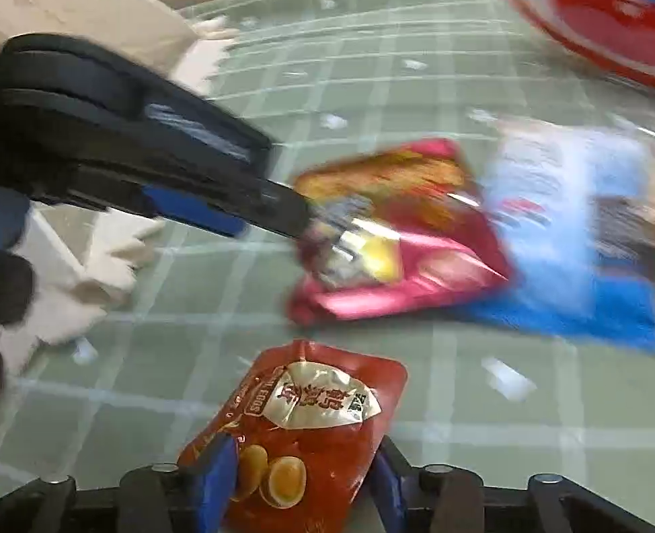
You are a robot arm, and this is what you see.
Please determine how far apart pixel 460,55 and pixel 243,0 are. (in mm) Return JSON. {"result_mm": 314}
Please determine how far apart pixel 440,313 and pixel 117,264 are. (in mm) Return JSON. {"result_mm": 175}
Please determine how far apart pixel 311,359 and pixel 305,221 are. (in mm) Return JSON. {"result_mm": 70}
